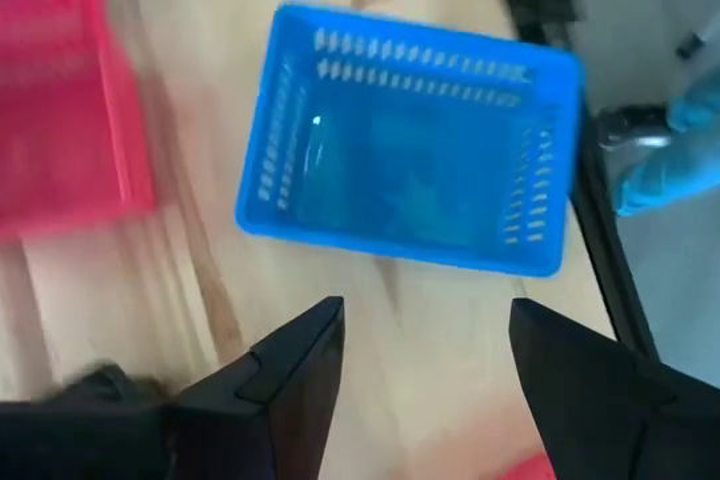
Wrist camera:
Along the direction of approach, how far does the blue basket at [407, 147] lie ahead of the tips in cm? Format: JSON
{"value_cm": 17.9}
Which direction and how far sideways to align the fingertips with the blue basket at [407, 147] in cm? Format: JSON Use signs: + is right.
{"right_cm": -0.4}
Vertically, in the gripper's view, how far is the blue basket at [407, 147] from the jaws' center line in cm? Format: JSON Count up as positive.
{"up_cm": 2.0}
